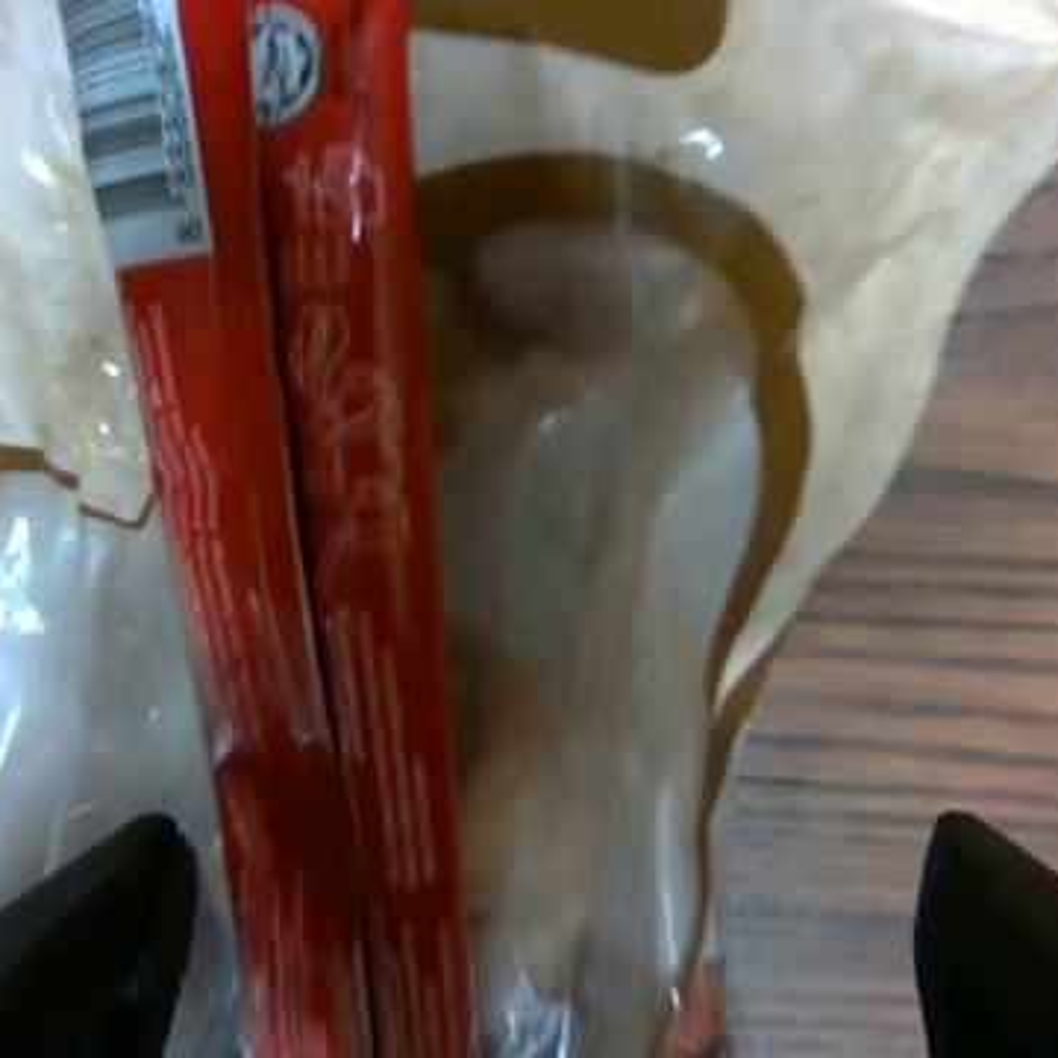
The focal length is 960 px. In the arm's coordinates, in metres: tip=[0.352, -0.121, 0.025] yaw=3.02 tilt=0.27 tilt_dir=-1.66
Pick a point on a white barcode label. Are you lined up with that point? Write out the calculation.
White barcode label: at (157, 133)
Going straight down, the gripper lands at: (535, 775)
Gap right in the image: about -0.031 m
Gap up in the image: about 0.069 m
Image right, in the arm's axes = (cos(yaw), sin(yaw)) = (cos(3.02), sin(3.02)) = (-0.993, 0.121)
Image up, in the arm's axes = (-sin(yaw), cos(yaw)) = (-0.121, -0.993)
Move = gap right * image right + gap up * image up = -0.031 * (-0.993, 0.121) + 0.069 * (-0.121, -0.993) = (0.022, -0.072) m
Target = tip + move = (0.352, -0.121) + (0.022, -0.072) = (0.374, -0.193) m
Length of the move = sqrt(0.022^2 + (-0.072)^2) = 0.075 m
Lined up (within 0.02 m)? 0.075 >= 0.02, so no
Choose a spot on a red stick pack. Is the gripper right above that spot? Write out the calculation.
Red stick pack: at (333, 42)
Going straight down, the gripper lands at: (535, 775)
Gap right in the image: about -0.016 m
Gap up in the image: about 0.076 m
Image right, in the arm's axes = (cos(yaw), sin(yaw)) = (cos(3.02), sin(3.02)) = (-0.993, 0.121)
Image up, in the arm's axes = (-sin(yaw), cos(yaw)) = (-0.121, -0.993)
Move = gap right * image right + gap up * image up = -0.016 * (-0.993, 0.121) + 0.076 * (-0.121, -0.993) = (0.007, -0.077) m
Target = tip + move = (0.352, -0.121) + (0.007, -0.077) = (0.359, -0.198) m
Length of the move = sqrt(0.007^2 + (-0.077)^2) = 0.077 m
Lined up (within 0.02 m)? 0.077 >= 0.02, so no
